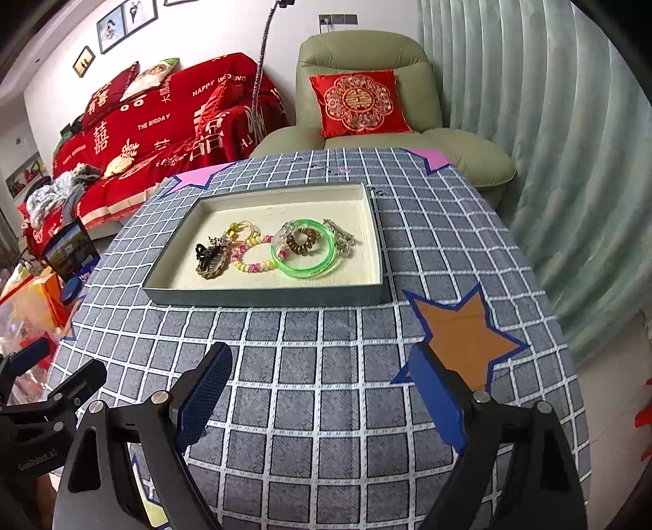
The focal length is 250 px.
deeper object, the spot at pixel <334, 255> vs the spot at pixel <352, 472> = spot at pixel <334, 255>
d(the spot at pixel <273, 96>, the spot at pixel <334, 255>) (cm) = 151
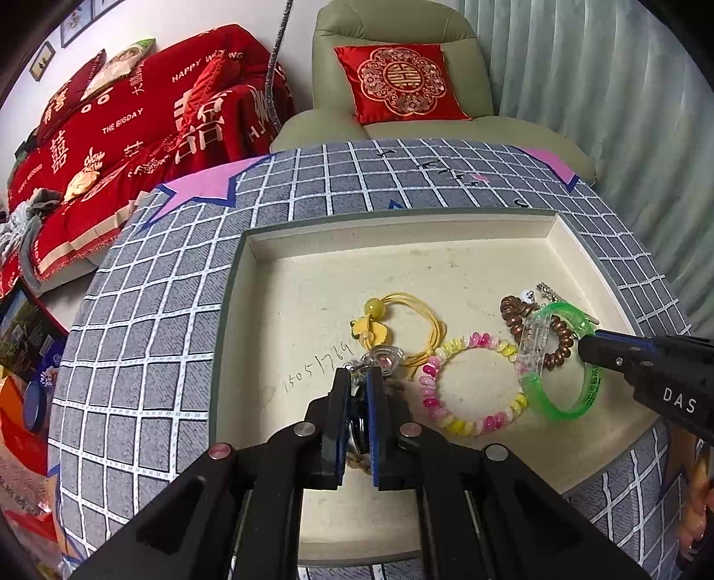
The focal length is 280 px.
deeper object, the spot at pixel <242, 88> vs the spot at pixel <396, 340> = spot at pixel <242, 88>
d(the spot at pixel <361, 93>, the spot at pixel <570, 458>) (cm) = 103
